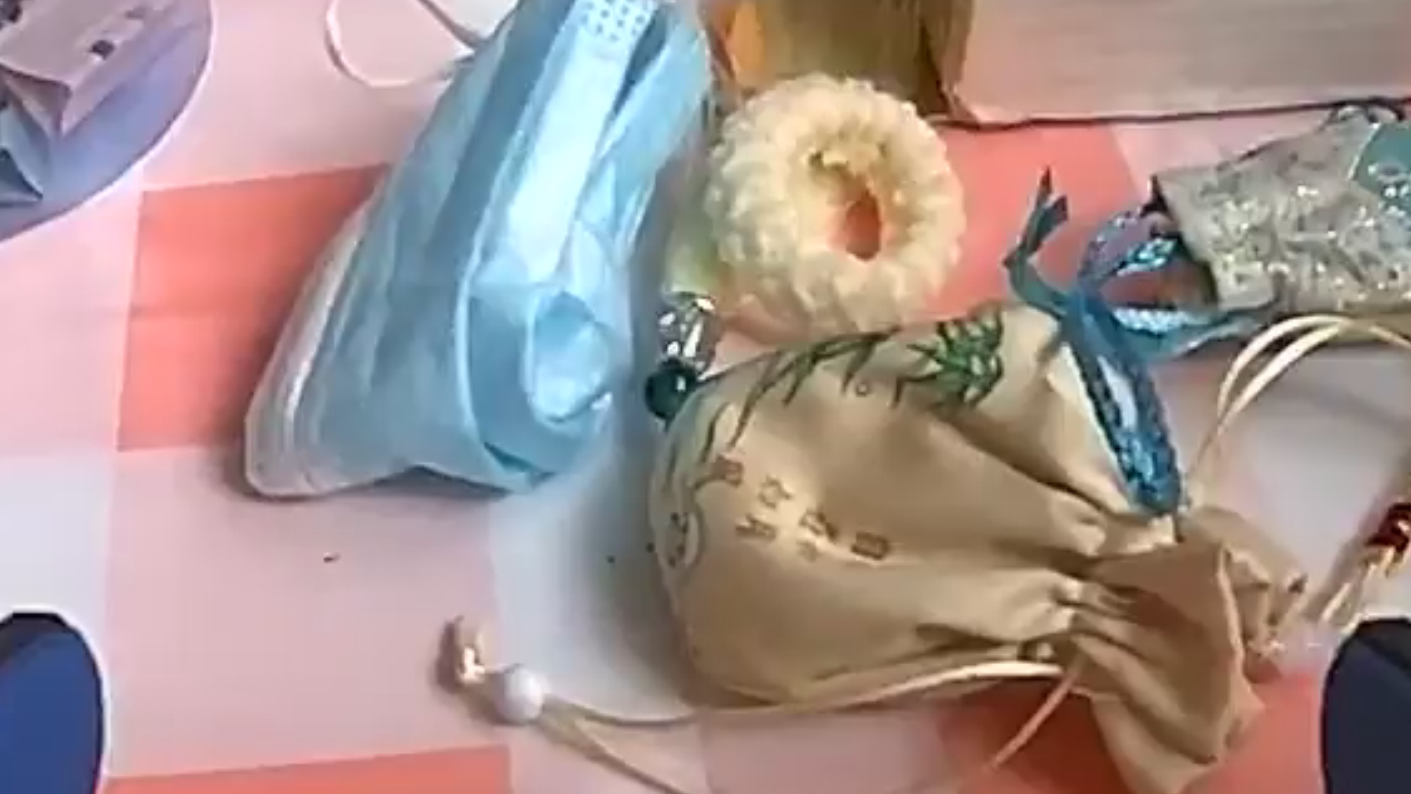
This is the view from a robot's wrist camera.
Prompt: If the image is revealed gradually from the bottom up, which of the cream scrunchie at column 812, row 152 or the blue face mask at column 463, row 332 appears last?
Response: The cream scrunchie

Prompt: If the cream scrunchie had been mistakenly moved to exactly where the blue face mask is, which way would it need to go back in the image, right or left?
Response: Right

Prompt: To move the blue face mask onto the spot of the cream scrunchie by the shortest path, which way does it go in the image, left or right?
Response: Right

